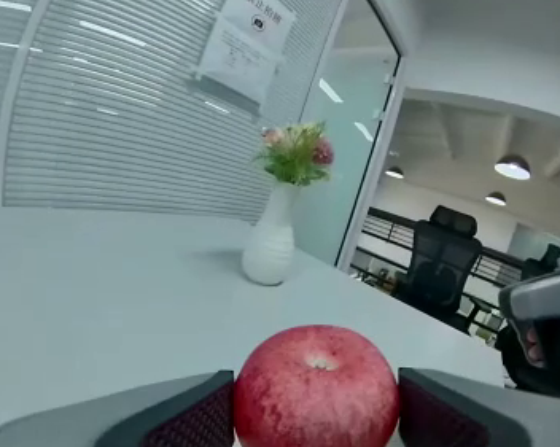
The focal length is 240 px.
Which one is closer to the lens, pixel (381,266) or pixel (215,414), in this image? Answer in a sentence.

I'd say pixel (215,414).

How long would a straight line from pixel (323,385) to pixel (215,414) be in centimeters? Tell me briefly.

Looks like 4 cm.

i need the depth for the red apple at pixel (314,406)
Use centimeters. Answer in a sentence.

I'd say 6 cm.

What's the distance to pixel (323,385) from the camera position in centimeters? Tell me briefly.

6 cm, roughly.

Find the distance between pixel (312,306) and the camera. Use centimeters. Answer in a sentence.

The depth is 43 cm.

